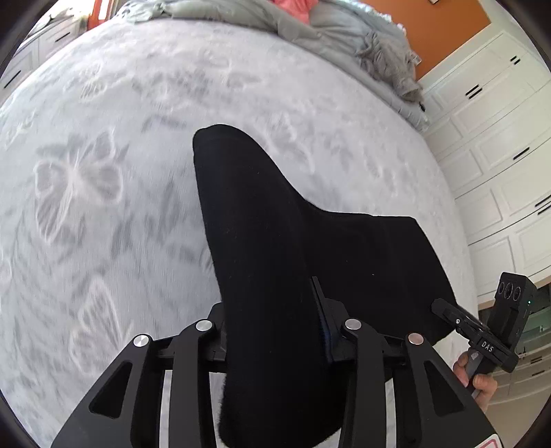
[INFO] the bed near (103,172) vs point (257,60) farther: Point (257,60).
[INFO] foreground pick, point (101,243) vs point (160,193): Point (101,243).
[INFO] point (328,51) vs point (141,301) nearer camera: Point (141,301).
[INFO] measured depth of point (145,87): 21.7 cm.
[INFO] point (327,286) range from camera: 19.4 cm.
